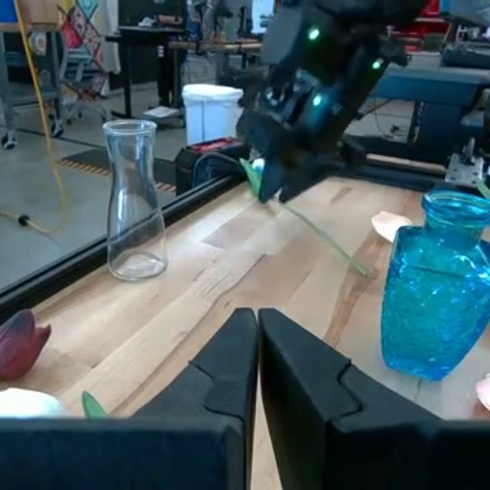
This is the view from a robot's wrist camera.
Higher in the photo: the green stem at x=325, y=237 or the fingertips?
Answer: the green stem at x=325, y=237
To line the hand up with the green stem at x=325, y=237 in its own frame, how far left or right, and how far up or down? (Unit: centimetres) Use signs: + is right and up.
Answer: (11.6, -11.0)
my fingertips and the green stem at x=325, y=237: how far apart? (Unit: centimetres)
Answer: 43.0
